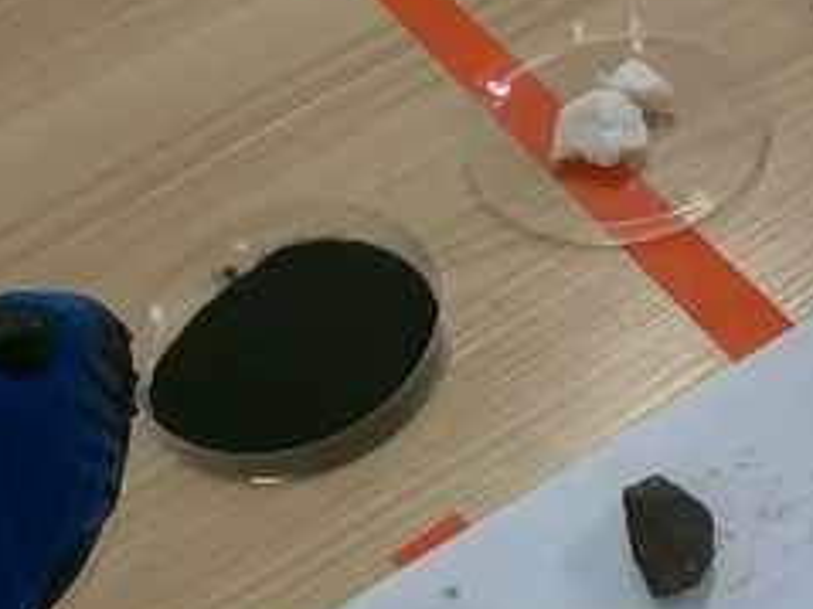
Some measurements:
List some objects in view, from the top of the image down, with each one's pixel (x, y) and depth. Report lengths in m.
white chunk: [637, 79]; 0.400 m
white chunk: [600, 127]; 0.387 m
petri dish: [712, 141]; 0.395 m
black powder: [314, 338]; 0.367 m
petri dish: [294, 341]; 0.367 m
dark rock: [671, 535]; 0.298 m

